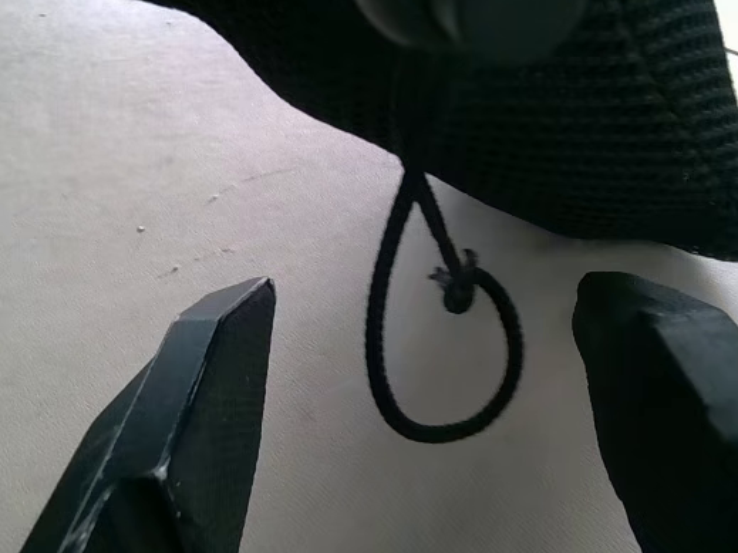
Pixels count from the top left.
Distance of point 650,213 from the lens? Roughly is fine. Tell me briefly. Point 650,213 sits about 113 millimetres away.
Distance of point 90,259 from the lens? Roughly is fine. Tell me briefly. Point 90,259 sits about 144 millimetres away.
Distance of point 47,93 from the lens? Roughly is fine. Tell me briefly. Point 47,93 sits about 200 millimetres away.
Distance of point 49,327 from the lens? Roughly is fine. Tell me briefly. Point 49,327 sits about 130 millimetres away.
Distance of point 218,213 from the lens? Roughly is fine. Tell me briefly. Point 218,213 sits about 152 millimetres away.
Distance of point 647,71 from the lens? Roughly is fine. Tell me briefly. Point 647,71 sits about 84 millimetres away.
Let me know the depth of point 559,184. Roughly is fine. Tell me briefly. 103 millimetres.
